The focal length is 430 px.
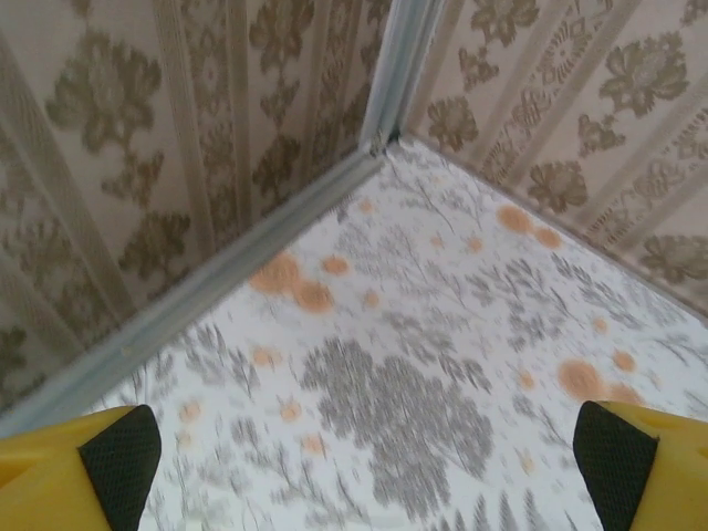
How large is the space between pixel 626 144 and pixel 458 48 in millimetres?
194

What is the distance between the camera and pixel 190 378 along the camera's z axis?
0.31 m

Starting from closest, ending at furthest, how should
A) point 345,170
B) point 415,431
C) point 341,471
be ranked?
point 341,471
point 415,431
point 345,170

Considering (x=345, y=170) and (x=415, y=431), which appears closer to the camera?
(x=415, y=431)

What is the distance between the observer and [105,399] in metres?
0.29

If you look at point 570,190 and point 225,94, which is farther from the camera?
point 570,190

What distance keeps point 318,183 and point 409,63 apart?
0.539 ft

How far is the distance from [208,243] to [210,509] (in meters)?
0.23

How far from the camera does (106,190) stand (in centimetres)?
27.5

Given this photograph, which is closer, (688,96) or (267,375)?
(267,375)

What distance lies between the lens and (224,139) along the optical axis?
0.34 metres

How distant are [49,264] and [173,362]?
10.4 centimetres

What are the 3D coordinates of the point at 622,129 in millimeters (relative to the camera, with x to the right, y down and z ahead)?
(251, -129, 405)

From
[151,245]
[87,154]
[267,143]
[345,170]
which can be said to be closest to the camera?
[87,154]

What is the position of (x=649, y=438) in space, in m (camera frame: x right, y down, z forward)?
(0.048, 0.028, 0.070)

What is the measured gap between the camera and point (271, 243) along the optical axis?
39.6 cm

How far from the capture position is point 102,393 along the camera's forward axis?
296 mm

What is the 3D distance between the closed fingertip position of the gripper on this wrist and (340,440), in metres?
0.23

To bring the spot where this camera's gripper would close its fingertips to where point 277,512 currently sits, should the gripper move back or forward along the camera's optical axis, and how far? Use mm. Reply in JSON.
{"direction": "forward", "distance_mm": 180}

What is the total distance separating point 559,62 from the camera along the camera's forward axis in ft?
1.32

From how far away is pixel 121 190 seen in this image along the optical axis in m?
0.29

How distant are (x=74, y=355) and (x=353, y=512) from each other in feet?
0.82

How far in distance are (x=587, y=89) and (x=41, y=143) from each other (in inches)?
17.12

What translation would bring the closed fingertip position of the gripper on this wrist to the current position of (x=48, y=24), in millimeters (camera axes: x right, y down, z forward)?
(-143, -144, 101)

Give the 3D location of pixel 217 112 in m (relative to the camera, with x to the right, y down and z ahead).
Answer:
(-0.104, -0.114, 0.317)

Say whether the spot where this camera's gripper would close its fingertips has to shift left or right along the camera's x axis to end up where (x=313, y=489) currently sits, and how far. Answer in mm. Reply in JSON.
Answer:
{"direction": "left", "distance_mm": 31}

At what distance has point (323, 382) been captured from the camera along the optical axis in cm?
32.8
